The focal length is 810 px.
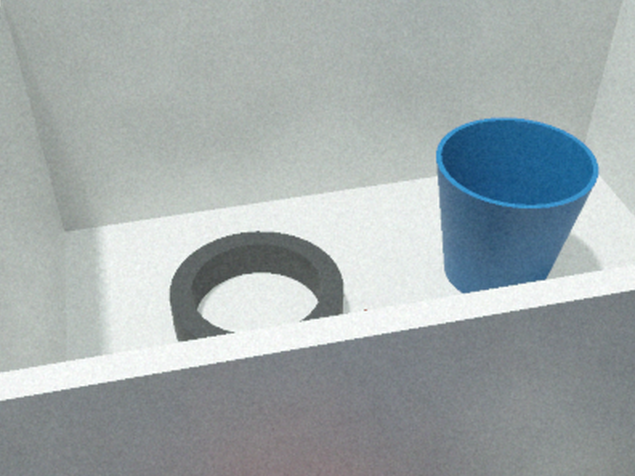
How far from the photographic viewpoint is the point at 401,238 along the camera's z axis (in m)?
0.541

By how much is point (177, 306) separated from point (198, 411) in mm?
213

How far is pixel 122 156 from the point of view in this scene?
0.520 metres

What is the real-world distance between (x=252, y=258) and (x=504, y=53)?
21.3cm

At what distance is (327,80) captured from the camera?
20.58 inches

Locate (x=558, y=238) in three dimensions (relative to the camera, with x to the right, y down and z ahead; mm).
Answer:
(134, 0, 458)

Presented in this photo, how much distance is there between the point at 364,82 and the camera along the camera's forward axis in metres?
0.530

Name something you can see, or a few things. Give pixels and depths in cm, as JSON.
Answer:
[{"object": "cup", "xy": [509, 175], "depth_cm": 51.3}]

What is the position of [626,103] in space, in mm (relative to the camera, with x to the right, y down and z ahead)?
(204, -89, 551)

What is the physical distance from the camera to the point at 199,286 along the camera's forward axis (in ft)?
1.598

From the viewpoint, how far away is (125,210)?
54.7 cm

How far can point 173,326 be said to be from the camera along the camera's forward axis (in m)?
0.472

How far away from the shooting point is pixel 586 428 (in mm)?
309
